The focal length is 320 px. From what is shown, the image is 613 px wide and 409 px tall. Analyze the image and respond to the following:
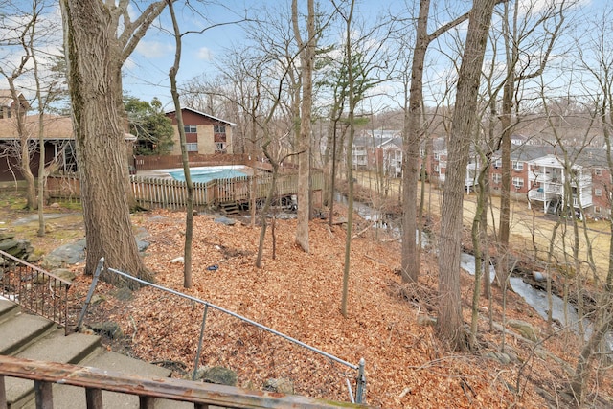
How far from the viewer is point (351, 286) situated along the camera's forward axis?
8273 millimetres

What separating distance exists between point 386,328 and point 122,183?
5.32m

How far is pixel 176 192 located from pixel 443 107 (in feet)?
34.3

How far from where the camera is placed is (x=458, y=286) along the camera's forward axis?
5906 millimetres

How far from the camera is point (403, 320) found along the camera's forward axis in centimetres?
675

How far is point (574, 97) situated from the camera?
24.0ft

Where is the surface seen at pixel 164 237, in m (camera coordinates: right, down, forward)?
(-3.72, 0.85, 8.40)

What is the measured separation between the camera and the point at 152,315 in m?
4.39

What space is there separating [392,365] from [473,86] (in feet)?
15.7

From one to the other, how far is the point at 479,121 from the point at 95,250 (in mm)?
7119

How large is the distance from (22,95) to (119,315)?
970 cm

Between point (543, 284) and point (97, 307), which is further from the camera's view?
point (543, 284)

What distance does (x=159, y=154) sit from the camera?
81.8 ft

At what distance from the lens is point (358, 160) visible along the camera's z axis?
162 feet

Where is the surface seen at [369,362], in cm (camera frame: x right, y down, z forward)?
(95, 240, 487)

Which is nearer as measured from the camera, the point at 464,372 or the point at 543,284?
the point at 464,372

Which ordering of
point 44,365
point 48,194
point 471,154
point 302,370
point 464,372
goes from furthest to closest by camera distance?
point 48,194 > point 471,154 > point 464,372 > point 302,370 > point 44,365

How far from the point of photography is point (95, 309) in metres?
4.23

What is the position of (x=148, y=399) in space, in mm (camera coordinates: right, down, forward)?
(-512, 635, 1043)

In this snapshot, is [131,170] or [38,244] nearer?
[38,244]

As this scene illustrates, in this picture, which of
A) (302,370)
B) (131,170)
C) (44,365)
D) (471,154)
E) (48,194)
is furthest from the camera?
(131,170)

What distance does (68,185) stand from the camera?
11.8 metres

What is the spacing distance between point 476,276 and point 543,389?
86.6 inches
